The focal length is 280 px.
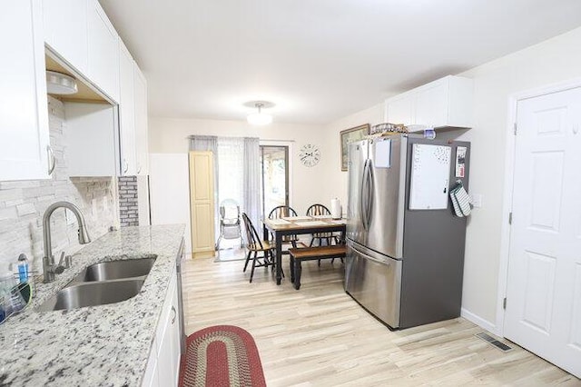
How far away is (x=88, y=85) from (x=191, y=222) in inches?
137

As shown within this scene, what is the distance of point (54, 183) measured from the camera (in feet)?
5.35

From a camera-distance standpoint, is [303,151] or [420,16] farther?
[303,151]

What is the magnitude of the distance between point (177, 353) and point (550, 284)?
8.95 feet

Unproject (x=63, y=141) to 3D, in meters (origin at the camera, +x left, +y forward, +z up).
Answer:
(1.42, 1.72, 0.33)

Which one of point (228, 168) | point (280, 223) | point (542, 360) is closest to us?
point (542, 360)

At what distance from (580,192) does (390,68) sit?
5.74 ft

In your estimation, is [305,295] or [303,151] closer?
[305,295]

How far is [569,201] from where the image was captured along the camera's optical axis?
78.5 inches

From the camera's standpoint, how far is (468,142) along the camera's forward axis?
2.66 metres

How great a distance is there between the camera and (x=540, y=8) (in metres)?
1.69

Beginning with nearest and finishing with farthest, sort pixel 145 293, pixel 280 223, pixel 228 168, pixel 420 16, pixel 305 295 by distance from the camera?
pixel 145 293 → pixel 420 16 → pixel 305 295 → pixel 280 223 → pixel 228 168

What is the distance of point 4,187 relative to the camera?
121cm

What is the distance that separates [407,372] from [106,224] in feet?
8.81

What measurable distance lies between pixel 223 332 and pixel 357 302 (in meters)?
1.47

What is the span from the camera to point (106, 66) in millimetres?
1567

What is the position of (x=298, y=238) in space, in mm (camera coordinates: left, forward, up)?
(-136, 4879, -793)

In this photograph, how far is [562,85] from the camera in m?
2.01

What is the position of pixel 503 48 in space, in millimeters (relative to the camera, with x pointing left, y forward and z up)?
(-1720, 2234, 1170)

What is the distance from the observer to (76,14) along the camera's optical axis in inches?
46.9

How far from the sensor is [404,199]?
245 centimetres

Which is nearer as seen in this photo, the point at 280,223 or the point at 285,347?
the point at 285,347

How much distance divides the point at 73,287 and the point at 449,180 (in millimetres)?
2913
